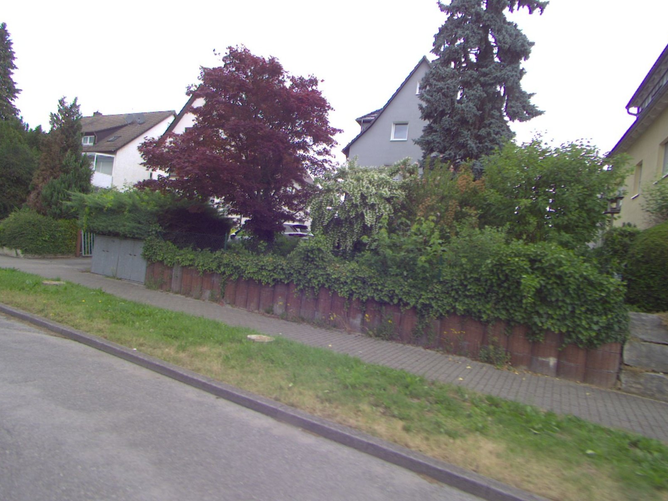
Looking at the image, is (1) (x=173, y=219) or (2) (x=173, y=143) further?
(1) (x=173, y=219)

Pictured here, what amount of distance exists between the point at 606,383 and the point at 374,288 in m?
4.15

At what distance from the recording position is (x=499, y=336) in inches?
289

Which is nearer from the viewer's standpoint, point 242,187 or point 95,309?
point 95,309

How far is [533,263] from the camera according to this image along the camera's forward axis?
7.09 meters

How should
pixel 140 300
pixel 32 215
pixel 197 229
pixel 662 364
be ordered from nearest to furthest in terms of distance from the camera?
pixel 662 364
pixel 140 300
pixel 197 229
pixel 32 215

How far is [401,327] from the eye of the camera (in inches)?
323

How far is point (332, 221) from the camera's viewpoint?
1169cm

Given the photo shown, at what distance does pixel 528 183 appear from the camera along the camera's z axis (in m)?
8.71

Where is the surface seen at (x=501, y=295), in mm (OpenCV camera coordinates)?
(2915, 757, 7285)

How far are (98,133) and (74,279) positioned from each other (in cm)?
3348

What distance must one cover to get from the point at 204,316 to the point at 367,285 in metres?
3.30

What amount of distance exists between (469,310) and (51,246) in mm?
16290

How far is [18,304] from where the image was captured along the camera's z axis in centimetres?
718

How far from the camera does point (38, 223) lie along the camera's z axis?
622 inches

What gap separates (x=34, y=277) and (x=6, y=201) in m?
13.2

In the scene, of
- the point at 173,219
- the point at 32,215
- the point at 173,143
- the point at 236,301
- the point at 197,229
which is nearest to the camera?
the point at 236,301

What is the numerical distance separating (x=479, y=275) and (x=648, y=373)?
279 cm

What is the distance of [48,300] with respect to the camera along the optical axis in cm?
753

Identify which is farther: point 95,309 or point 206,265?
point 206,265

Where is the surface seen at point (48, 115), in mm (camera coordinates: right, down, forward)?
(-11998, -5441, 17067)

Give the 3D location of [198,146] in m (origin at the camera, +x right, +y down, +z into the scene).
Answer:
(-3.80, -2.81, 11.54)

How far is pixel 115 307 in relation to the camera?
301 inches
